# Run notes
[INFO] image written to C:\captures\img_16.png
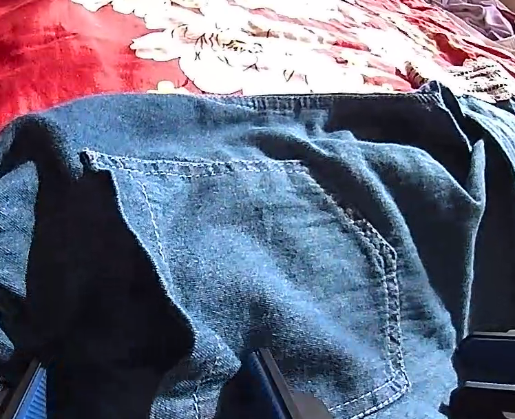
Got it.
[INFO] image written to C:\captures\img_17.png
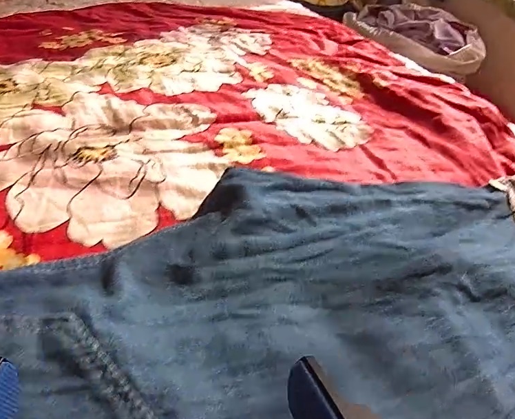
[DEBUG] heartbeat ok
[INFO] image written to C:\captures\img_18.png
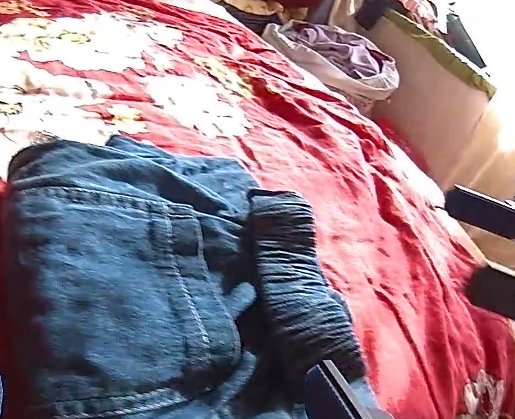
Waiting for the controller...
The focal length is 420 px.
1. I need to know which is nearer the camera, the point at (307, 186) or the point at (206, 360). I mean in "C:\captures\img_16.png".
I'd say the point at (206, 360).
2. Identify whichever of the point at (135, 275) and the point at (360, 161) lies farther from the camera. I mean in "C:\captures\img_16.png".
the point at (360, 161)
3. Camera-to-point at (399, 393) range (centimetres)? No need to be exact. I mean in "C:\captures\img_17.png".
The camera is 16cm from the point at (399, 393).
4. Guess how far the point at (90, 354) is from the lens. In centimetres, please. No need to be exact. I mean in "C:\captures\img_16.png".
10cm from the camera.
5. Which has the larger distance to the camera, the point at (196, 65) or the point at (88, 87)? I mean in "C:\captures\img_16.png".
The point at (196, 65) is more distant.
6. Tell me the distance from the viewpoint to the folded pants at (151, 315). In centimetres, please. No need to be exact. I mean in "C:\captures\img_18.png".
About 15cm from the camera.
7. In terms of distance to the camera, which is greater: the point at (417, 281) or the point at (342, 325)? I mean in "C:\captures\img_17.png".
The more distant is the point at (417, 281).
